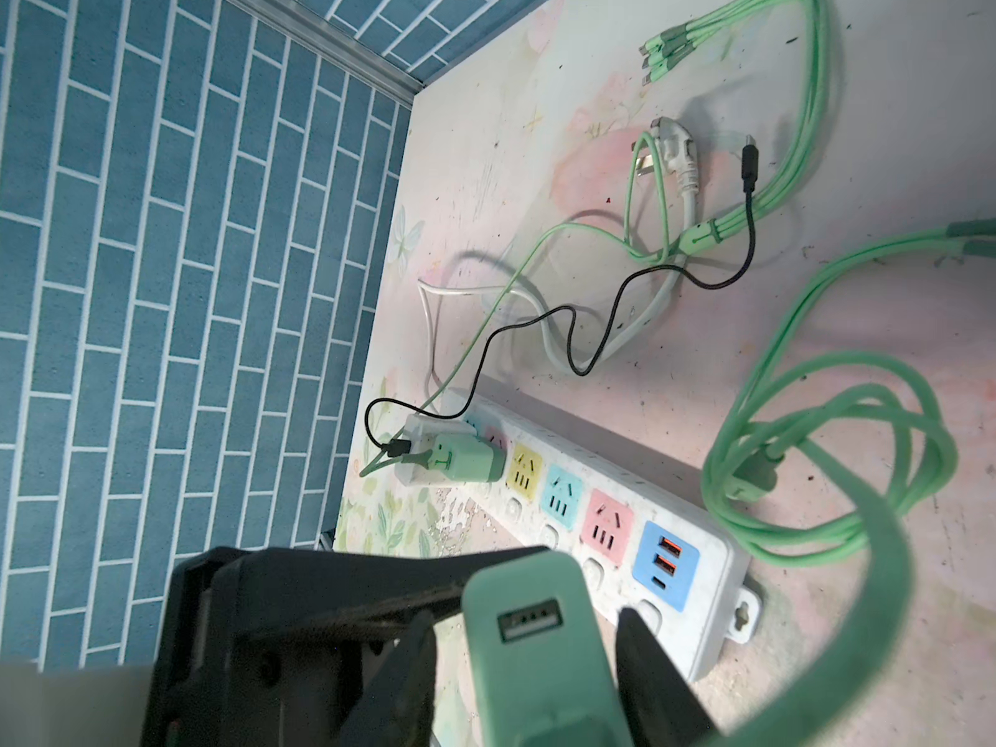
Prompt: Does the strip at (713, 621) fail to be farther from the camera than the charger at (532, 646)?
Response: no

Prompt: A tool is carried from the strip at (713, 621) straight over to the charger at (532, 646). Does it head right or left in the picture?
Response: left

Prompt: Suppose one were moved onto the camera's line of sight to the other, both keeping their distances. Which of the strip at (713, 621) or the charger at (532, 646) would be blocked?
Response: the strip

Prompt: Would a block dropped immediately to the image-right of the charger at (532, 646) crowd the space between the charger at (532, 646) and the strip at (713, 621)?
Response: yes

